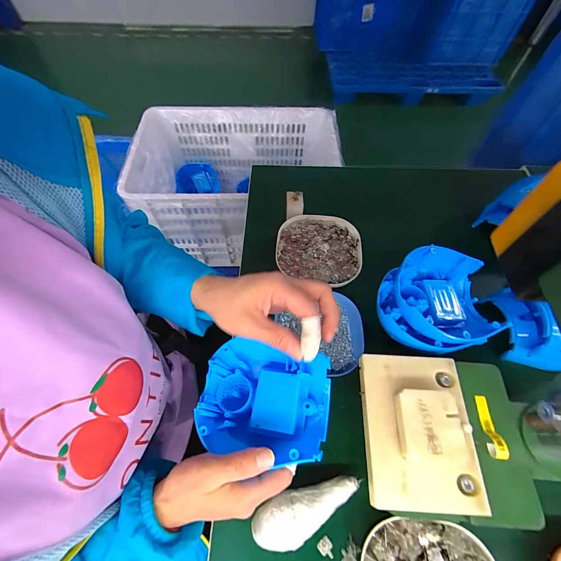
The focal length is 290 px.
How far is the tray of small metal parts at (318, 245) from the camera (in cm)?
49.1
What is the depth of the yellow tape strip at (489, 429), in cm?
32.1
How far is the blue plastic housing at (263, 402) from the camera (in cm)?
31.5
